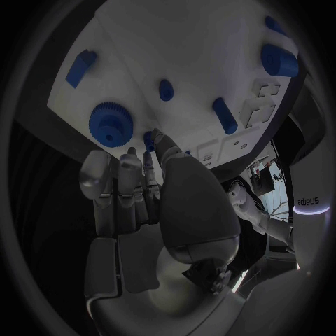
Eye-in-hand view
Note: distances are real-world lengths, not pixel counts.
How far is it from point (224, 149) over to point (173, 99)? Tell me briefly. Roughly 194 mm in a straight line.
From where this photo was taken, how far away is point (199, 153)? Tell me briefly. Maybe 215 mm.
Between point (224, 149) and point (222, 162), which is nearer the lens? Answer in a sentence. It's point (224, 149).
Tell me the distance from the camera to point (146, 85). Answer in a sentence. That's 76 mm.
Is the separation between point (146, 140) and the camera under 260 mm? yes
Point (146, 140) to point (211, 82), how far? Tell me briefly. About 109 mm.
how far is point (199, 153) from point (222, 162) in real life
Tell me briefly. Roughly 161 mm.
the depth at point (211, 82)? Answer in a sentence. It's 79 mm away.
